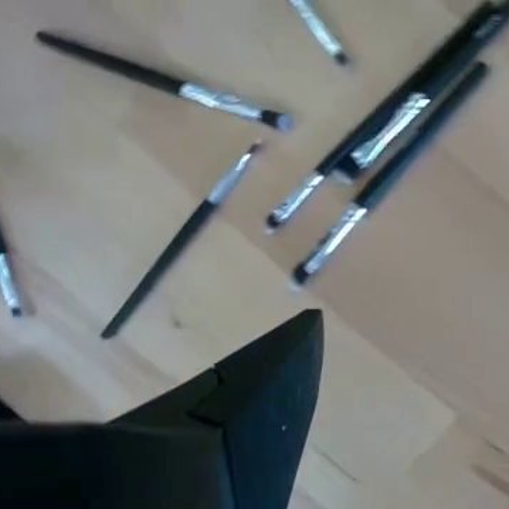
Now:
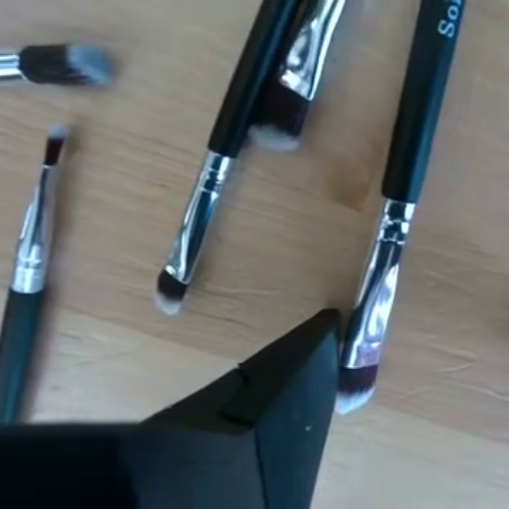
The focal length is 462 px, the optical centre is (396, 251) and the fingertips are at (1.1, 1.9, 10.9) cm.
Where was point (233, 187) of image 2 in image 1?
[317, 189]
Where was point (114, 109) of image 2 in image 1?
[284, 141]
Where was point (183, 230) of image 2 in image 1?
[290, 199]
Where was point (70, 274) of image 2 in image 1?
[231, 201]
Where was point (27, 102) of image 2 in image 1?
[251, 126]
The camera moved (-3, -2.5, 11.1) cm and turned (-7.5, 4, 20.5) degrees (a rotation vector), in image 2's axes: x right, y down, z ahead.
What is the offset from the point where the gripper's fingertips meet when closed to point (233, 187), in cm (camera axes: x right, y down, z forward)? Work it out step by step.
Same point in image 1: (317, 189)
Lens distortion: small
Corrected for the turn = (317, 189) rotated by (7.5, -4, -20.5) degrees = (253, 165)
Shift in y = 165 - 187 = -22 px
Pixels from centre = 165 - 251 = -86 px
Depth = (focal length * move down - pixels from centre * move ahead) / shift = (462 * (-2.5) - (-86) * 11.1) / (-22) = (-1155 - (-954.6)) / (-22) = -200.4 / (-22) = 9.1 cm
Right of the camera = (x - centre x) * depth / focal length = (233 - 396) * 9.1 / 462 = -3.2 cm
Down from the camera = (y - centre y) * depth / focal length = (187 - 251) * 9.1 / 462 = -1.3 cm
Offset = (right, down, depth) - fingertips = (-3.2, -1.3, 9.1) - (1.1, 1.9, 10.9) = (-4.3, -3.2, -1.8) cm
Is that point where the fingertips would close? no
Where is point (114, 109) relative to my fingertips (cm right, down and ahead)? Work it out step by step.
Same point in image 1: (284, 141)
Lens distortion: small
Corrected for the turn = (284, 141) rotated by (7.5, -4, -20.5) degrees = (201, 128)
Shift in x = 201 - 114 = 87 px
Pixels from centre = 201 - 396 = -195 px
Depth = (focal length * move right - pixels from centre * move ahead) / shift = (462 * (-3) - (-195) * 11.1) / 87 = (-1386 - (-2164.5)) / 87 = 778.5 / 87 = 8.9 cm
Right of the camera = (x - centre x) * depth / focal length = (114 - 396) * 8.9 / 462 = -5.4 cm
Down from the camera = (y - centre y) * depth / focal length = (109 - 251) * 8.9 / 462 = -2.7 cm
Offset = (right, down, depth) - fingertips = (-5.4, -2.7, 8.9) - (1.1, 1.9, 10.9) = (-6.5, -4.6, -2.0) cm
Is that point where the fingertips would close? no
